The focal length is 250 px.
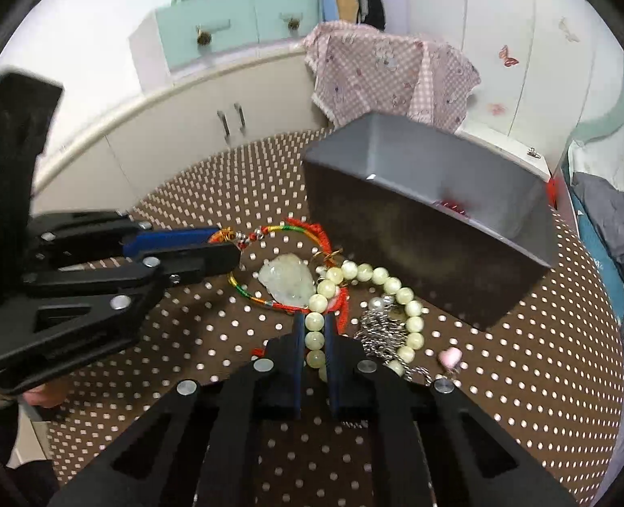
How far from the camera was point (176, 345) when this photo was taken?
0.13m

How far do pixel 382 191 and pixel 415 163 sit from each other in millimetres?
96

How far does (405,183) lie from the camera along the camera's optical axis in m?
0.20

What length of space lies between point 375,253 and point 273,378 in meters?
0.10

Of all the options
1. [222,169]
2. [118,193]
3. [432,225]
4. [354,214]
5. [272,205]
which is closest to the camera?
[432,225]

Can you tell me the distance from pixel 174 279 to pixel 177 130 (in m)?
0.69

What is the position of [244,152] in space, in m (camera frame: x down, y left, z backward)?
(-0.120, 0.080, -0.272)

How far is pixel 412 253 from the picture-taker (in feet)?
0.41

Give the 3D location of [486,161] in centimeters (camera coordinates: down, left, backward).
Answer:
(-6.5, -12.4, -13.6)

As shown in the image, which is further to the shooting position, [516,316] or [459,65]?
[459,65]

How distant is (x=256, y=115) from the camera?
770 millimetres

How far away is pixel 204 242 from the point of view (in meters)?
0.12

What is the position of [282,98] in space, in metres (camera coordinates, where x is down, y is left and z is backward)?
(-0.586, 0.112, -0.807)

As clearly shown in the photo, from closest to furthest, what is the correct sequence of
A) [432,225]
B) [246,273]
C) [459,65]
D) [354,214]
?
1. [432,225]
2. [354,214]
3. [246,273]
4. [459,65]

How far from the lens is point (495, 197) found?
14.9 cm

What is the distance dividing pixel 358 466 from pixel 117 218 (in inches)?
7.36

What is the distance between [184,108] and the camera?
556 millimetres

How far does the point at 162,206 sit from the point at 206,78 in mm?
595

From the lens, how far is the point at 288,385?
0.07 metres

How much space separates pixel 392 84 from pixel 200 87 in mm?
642

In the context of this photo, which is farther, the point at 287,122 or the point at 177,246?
the point at 287,122

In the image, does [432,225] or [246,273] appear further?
[246,273]

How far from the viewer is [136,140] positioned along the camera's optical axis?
1.608 feet
